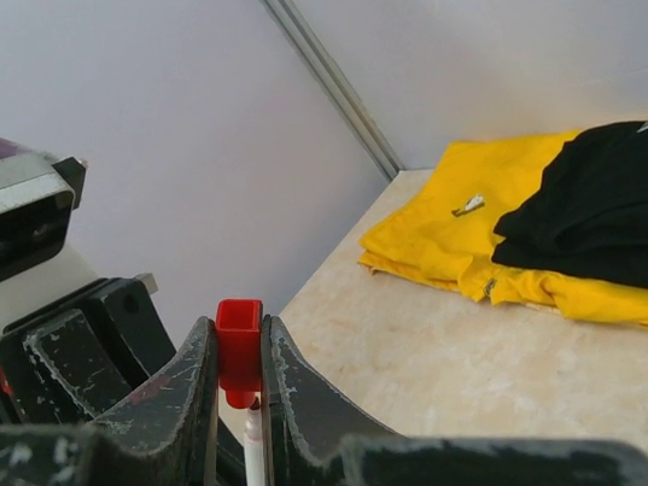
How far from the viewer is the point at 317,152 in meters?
0.928

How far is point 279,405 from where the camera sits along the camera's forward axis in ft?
0.278

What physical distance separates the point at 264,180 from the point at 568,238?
485 millimetres

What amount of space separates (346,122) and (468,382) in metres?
0.561

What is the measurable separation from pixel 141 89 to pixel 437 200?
0.466 metres

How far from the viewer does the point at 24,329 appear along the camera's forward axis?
0.578 feet

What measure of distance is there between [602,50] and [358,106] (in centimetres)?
40.9

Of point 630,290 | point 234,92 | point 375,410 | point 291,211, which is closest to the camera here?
point 630,290

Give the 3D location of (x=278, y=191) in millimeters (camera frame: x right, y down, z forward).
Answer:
(-80, -88, 888)

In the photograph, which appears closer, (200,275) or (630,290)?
(630,290)

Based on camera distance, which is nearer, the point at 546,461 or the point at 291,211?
the point at 546,461

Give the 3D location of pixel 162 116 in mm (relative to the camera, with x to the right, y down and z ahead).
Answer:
(-246, -192, 772)

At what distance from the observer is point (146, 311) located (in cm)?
20.6

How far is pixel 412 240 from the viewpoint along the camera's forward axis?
718mm

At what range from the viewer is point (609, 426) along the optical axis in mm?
428

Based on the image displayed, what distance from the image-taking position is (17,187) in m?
0.170

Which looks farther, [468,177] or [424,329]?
[468,177]

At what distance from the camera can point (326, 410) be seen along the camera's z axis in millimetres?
83

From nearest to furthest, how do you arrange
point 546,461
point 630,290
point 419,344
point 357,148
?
point 546,461 < point 630,290 < point 419,344 < point 357,148

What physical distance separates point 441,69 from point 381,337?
0.390 metres

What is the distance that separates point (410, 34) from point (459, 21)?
0.267 ft

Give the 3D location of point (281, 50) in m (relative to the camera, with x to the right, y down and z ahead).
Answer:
(-0.073, -0.323, 0.877)

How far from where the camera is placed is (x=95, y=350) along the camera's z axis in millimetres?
183
